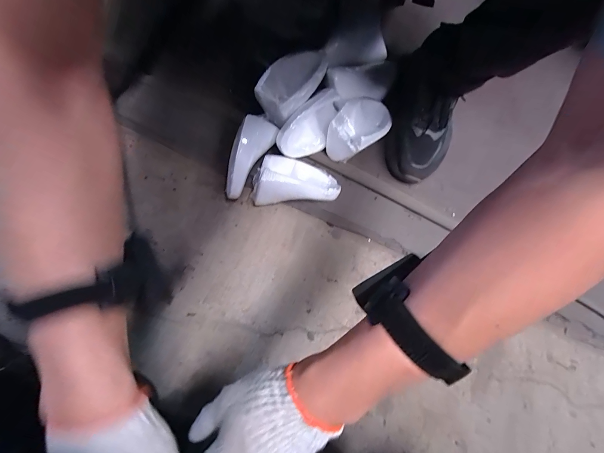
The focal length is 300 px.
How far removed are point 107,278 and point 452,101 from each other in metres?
0.556

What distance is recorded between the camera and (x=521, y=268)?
0.176 m

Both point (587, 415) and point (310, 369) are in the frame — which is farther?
point (587, 415)

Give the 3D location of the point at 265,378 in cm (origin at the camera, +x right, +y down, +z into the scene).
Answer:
(-3.1, 12.6, 25.0)

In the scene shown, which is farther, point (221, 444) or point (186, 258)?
point (186, 258)

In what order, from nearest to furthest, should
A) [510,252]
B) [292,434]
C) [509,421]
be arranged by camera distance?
[510,252], [292,434], [509,421]

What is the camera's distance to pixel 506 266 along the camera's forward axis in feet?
0.589

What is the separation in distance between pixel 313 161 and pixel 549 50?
0.360m

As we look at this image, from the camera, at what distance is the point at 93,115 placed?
0.227m

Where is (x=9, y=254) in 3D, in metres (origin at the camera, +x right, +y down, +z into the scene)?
(-0.527, 0.051, 0.540)

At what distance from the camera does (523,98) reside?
2.005 feet

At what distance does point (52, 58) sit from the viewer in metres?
0.203

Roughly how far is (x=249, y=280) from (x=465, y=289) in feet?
1.326

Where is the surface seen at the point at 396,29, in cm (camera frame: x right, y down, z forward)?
(19.9, -41.2, 62.9)

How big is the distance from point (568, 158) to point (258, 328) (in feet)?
1.522

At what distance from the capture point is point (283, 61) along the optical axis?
548 millimetres

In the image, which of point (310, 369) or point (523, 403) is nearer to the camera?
point (310, 369)

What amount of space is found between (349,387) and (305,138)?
0.434 m

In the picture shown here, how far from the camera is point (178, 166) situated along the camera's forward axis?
57.8 centimetres

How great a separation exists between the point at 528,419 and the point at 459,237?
1.608 feet

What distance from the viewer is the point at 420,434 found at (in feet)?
1.617

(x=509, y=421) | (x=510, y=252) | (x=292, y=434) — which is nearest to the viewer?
(x=510, y=252)

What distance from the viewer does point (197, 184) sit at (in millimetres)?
578
